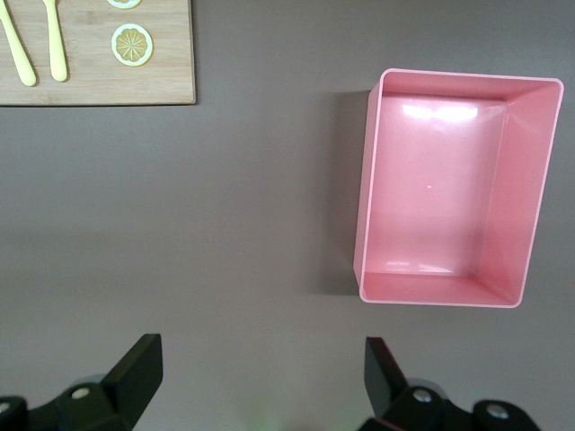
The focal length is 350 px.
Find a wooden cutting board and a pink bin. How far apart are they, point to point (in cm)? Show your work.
Wooden cutting board: at (99, 80), depth ≈ 52.4 cm
Pink bin: at (458, 148), depth ≈ 55.8 cm
Gap in the image plane ≈ 57.1 cm
Depth gap = 55.8 - 52.4 = 3.4 cm
Straight-line distance = √(gap in the image plane² + depth gap²) = √(57.1² + 3.4²) = 57.2 cm
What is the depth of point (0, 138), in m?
0.551
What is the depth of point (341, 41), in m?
0.528
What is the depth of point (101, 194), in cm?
57.1
